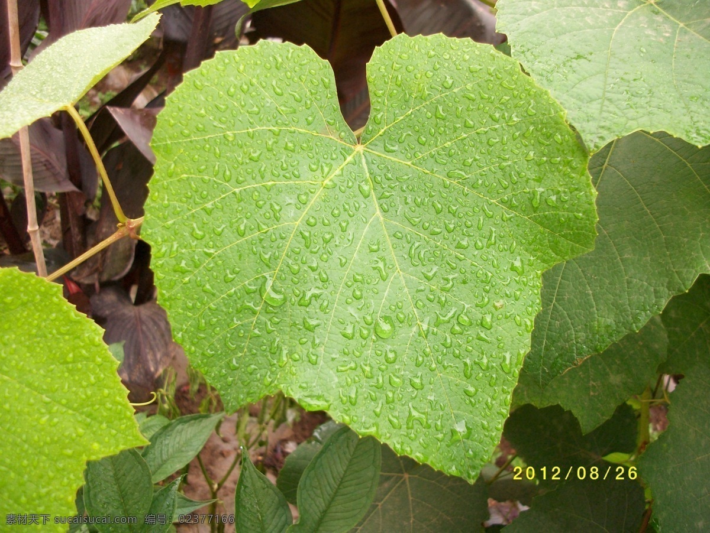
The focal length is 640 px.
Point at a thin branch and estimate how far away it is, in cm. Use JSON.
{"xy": [97, 162], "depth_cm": 23.0}
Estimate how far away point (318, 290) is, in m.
0.210
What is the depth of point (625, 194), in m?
0.257
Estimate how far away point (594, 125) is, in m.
0.204
